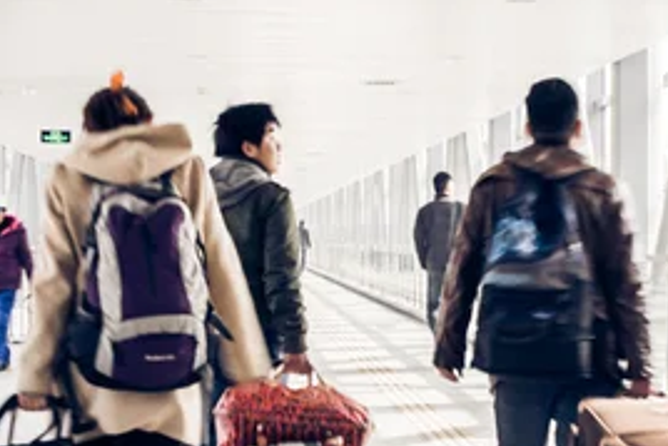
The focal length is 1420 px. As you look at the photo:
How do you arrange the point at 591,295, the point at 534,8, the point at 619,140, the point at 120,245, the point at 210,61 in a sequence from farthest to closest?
the point at 619,140
the point at 210,61
the point at 534,8
the point at 591,295
the point at 120,245

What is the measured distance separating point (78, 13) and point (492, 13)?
124 inches

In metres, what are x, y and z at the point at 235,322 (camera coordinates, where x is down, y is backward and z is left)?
(0.24, -3.44, 0.24)

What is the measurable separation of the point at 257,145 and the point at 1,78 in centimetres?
1121

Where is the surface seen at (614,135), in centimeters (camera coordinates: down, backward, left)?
(-96, -1628, -311)

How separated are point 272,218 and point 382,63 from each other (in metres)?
10.2

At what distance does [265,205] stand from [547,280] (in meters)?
0.84

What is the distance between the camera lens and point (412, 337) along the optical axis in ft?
56.6

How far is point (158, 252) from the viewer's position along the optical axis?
10.3ft

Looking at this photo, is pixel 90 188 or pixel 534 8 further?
pixel 534 8

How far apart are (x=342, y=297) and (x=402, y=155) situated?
3256 mm

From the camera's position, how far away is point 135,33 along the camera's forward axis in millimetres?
11876

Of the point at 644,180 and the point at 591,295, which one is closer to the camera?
the point at 591,295

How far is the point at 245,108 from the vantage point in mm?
4494

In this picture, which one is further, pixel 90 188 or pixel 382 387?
pixel 382 387

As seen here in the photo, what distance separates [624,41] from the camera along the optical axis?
12447 mm

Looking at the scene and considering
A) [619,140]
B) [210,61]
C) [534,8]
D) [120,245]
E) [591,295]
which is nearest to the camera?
[120,245]

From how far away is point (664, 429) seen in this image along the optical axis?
365cm

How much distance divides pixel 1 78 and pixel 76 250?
1230cm

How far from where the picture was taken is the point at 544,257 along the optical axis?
4.04 meters

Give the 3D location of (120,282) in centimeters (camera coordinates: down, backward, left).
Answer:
(13, -312, 47)

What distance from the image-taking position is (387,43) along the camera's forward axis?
12806 millimetres

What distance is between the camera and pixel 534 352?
403 centimetres
